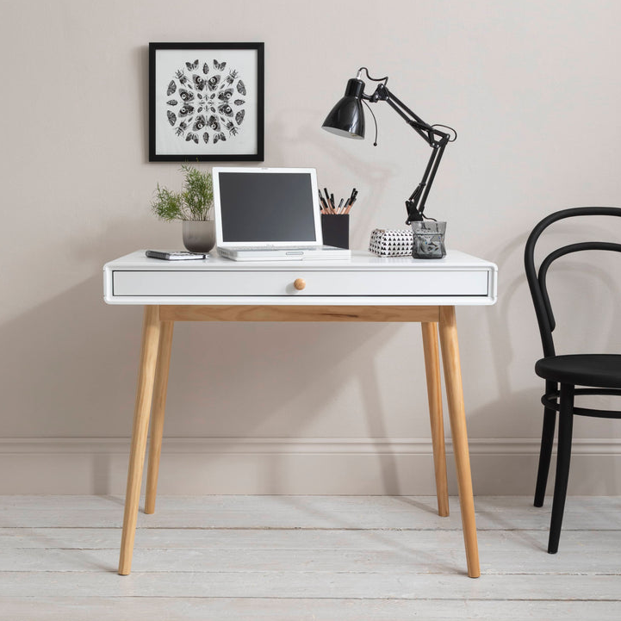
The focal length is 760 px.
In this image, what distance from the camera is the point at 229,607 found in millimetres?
1676

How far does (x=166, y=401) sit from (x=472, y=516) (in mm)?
1030

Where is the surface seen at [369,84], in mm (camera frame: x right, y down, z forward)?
(177, -681, 2290)

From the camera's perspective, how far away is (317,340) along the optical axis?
2.39 meters

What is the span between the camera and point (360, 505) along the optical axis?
2.31 meters

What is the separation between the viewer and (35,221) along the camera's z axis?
2322mm

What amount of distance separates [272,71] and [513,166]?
0.79m

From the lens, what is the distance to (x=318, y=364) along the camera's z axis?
7.86 ft

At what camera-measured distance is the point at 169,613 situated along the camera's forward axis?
164 cm

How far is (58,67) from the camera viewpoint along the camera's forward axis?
227cm

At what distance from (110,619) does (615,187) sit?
73.4 inches

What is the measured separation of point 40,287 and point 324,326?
89 cm

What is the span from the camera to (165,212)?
2.07 m

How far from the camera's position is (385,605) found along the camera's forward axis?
1.69 metres

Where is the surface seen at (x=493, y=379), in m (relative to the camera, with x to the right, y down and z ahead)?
(0.57, 0.22, 2.41)

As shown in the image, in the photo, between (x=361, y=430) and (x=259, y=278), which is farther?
(x=361, y=430)

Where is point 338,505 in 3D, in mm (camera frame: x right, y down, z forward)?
(85, 586, 2303)

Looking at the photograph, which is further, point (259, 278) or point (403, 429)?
point (403, 429)

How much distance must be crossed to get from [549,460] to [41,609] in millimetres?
1438

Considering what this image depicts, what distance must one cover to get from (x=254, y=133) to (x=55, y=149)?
23.9 inches
